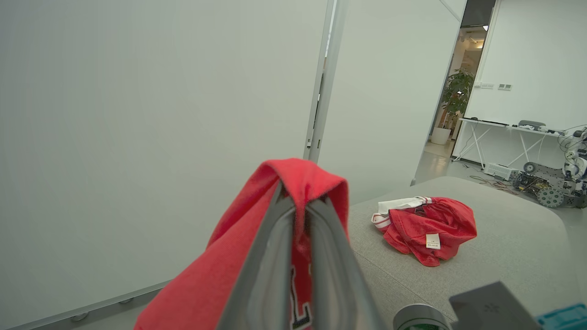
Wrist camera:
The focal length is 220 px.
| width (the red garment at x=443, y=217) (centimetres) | 17 |
